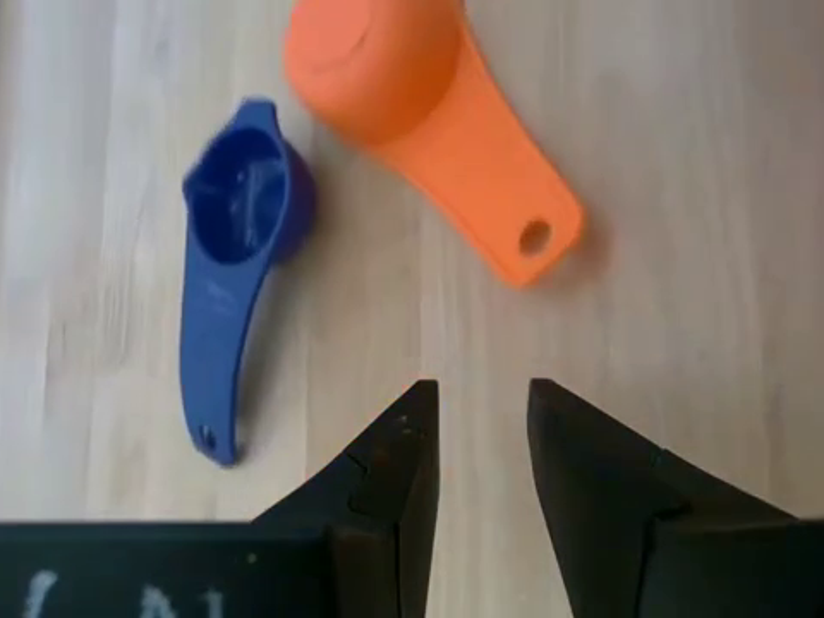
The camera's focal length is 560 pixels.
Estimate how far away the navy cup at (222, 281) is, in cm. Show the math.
Real size: about 11.6 cm
Edge pixels: (183, 406), (276, 111)
Apparent size = sqrt((276 - 183)^2 + (406 - 111)^2) = 309 px
Distance = focal length * real size / apparent size = 560 * 11.6 / 309 = 21.0 cm
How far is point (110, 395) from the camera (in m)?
0.263
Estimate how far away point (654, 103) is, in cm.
14.7
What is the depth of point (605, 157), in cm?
15.2
